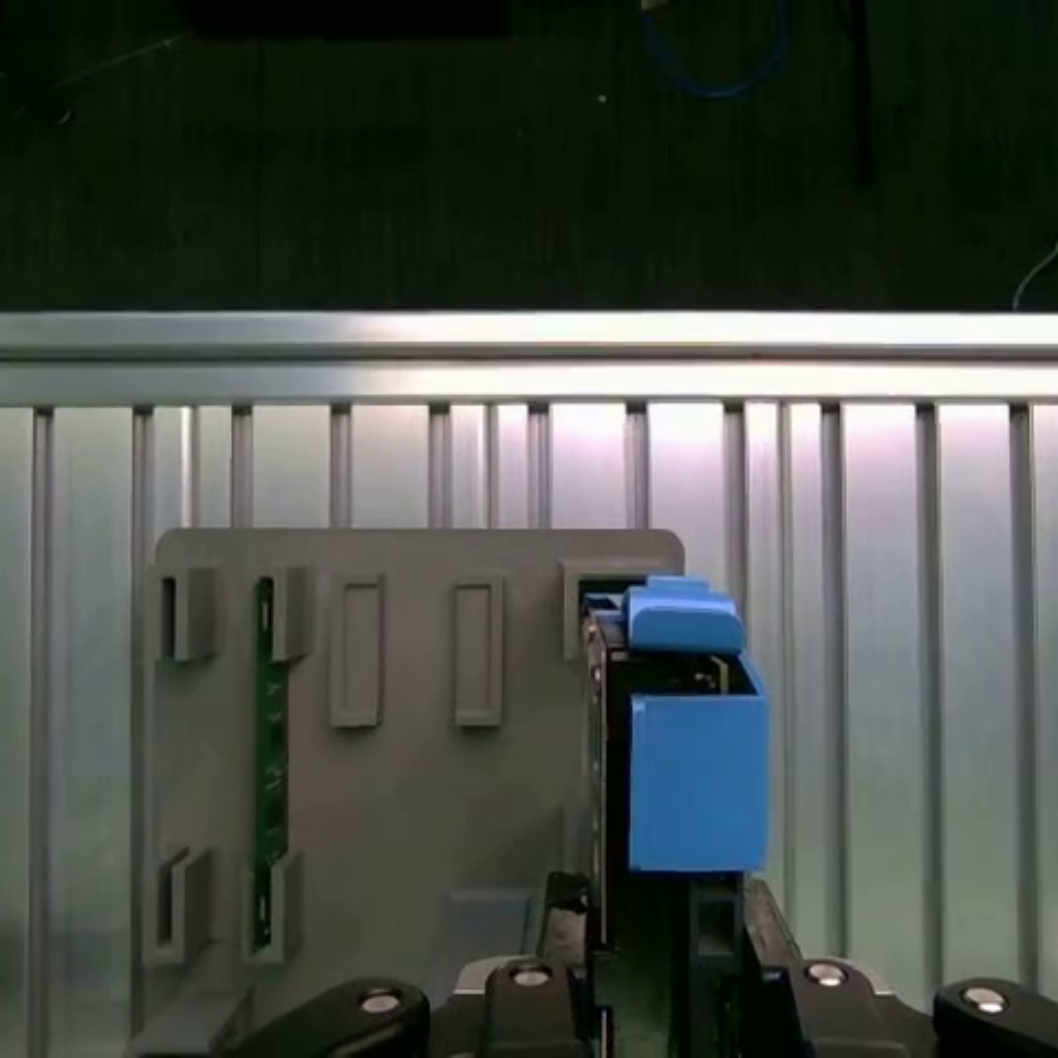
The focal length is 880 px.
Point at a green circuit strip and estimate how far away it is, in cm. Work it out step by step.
Location: (270, 673)
Opposite edges: (271, 578), (271, 942)
Size in the image = 942 − 578 = 364 px
Physical size ≈ 13.3 cm
Distance from the camera = focal length × physical size / size in the image = 880 × 13.3 / 364 = 32.2 cm
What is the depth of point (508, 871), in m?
0.339
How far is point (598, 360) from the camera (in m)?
0.352
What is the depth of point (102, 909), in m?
0.341
